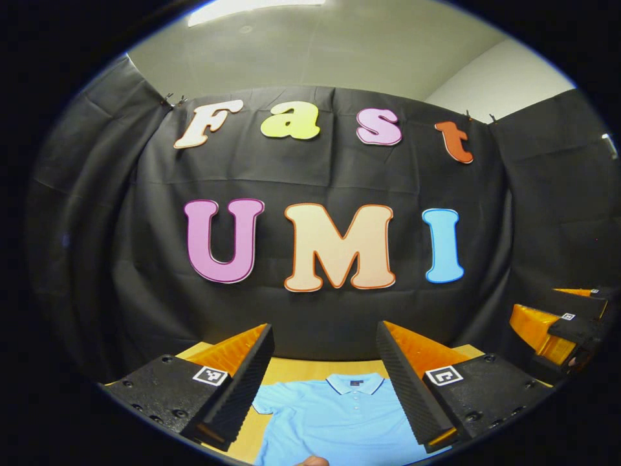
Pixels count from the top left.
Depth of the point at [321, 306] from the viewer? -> 23.2 inches
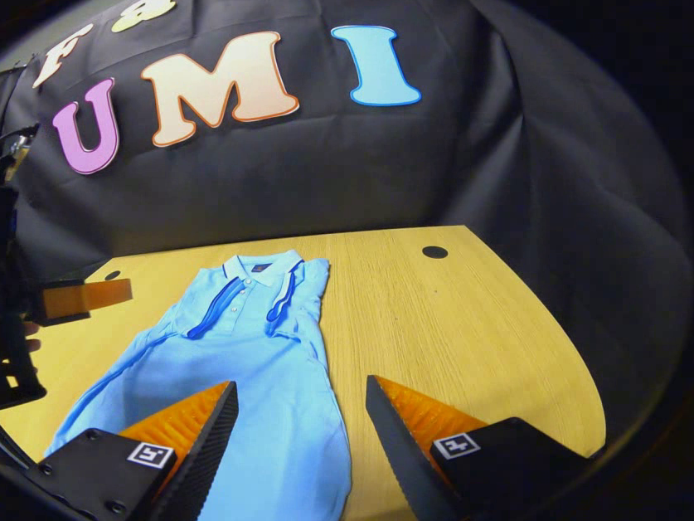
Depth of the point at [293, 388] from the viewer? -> 10.0 inches
